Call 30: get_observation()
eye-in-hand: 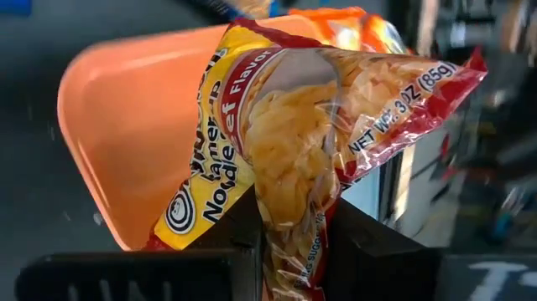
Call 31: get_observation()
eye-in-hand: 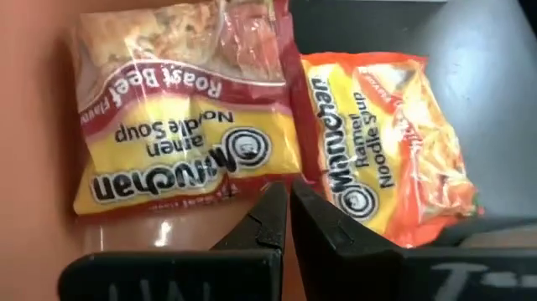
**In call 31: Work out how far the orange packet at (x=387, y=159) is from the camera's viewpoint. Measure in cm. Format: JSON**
{"result_cm": 16.3}

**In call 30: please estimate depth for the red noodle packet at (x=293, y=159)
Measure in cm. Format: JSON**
{"result_cm": 7.7}

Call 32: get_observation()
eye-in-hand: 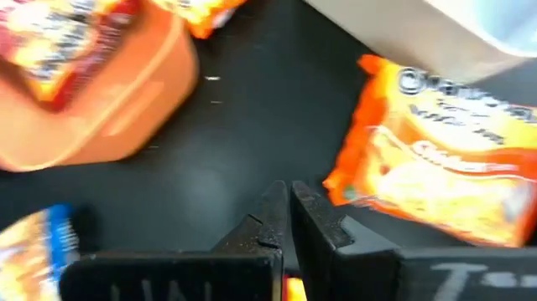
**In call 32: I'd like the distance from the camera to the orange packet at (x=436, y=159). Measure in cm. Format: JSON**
{"result_cm": 18.0}

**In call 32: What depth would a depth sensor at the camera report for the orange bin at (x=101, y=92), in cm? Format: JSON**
{"result_cm": 24.4}

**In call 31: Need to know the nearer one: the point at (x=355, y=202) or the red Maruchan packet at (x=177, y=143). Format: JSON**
{"result": "red Maruchan packet at (x=177, y=143)"}

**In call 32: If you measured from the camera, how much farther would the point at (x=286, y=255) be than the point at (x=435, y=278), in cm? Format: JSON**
{"result_cm": 17.7}

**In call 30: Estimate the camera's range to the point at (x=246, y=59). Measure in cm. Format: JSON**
{"result_cm": 10.5}

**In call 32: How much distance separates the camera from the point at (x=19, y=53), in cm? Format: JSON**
{"result_cm": 21.0}

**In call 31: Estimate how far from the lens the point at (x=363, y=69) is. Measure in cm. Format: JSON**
{"result_cm": 19.0}

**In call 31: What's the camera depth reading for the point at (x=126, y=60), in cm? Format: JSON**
{"result_cm": 12.5}

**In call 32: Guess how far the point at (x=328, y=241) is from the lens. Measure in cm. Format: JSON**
{"result_cm": 6.2}

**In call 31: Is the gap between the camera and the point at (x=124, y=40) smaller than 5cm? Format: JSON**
{"result": false}

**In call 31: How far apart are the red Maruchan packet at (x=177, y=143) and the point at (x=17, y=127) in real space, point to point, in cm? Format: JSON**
{"result_cm": 6.4}

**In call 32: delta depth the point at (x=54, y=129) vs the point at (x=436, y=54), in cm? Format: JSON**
{"result_cm": 3.4}

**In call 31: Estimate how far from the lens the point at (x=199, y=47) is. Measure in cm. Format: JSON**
{"result_cm": 13.1}

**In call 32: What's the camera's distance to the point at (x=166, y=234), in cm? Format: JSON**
{"result_cm": 22.3}

